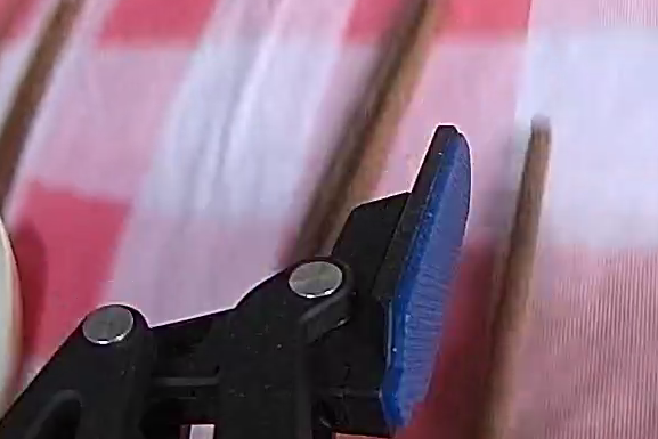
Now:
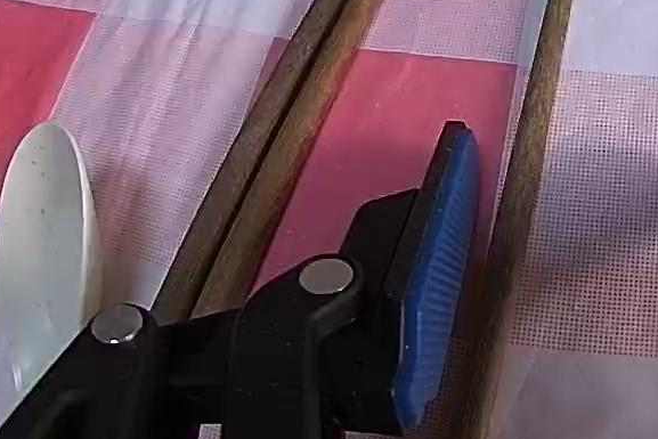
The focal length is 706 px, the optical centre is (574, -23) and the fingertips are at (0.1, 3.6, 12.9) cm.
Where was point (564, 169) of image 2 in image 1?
[542, 335]
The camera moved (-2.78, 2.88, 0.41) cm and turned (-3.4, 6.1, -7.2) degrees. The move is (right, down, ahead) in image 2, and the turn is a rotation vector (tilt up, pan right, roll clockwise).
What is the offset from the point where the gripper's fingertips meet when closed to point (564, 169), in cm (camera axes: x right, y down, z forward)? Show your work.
In image 1: (542, 335)
Lens distortion: large, but it mostly cancels out here
Without the rotation = (542, 335) rotated by (3.4, -6.1, 7.2) degrees = (426, 277)
Disparity in x = 426 - 564 = -138 px
Pixels from centre = 426 - 574 = -148 px
Depth = (focal length * move right - pixels from centre * move ahead) / disparity = (706 * (-2.78) - (-148) * 0.41) / (-138) = (-1962.68 - (-60.68)) / (-138) = -1902 / (-138) = 13.8 cm
Right of the camera = (x - centre x) * depth / focal length = (564 - 574) * 13.8 / 706 = -0.2 cm
Down from the camera = (y - centre y) * depth / focal length = (169 - (-23)) * 13.8 / 706 = 3.8 cm
From the fingertips = (right, down, depth) - fingertips = (-0.2, 3.8, 13.8) - (0.1, 3.6, 12.9) = (-0.3, 0.2, 0.9) cm
Between the fingers? maybe
